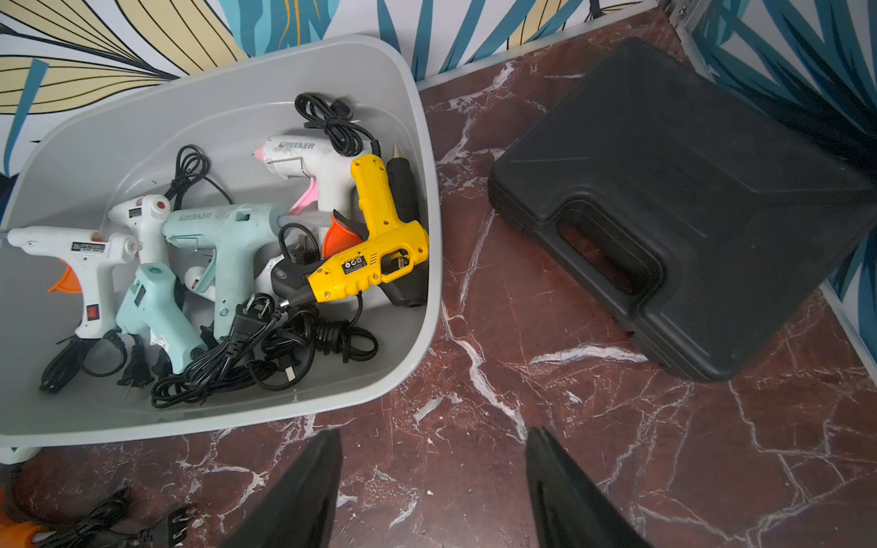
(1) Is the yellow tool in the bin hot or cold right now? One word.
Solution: Unknown
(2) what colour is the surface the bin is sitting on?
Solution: Reddish brown with white veins
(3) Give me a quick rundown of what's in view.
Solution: A grey bin full of corded glue guns and similar tools sits on the left, with a closed case with a carry handle on the right. Both are on a veined, marble-look surface against a leaf-patterned backdrop. More cords lie outside the bin at the lower left, and two dark gripper fingers poke in at the bottom.
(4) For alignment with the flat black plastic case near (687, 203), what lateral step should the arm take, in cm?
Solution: right: 19.6 centimeters
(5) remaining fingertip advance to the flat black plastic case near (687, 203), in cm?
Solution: about 17.3 centimeters
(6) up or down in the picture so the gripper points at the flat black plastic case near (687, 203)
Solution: up
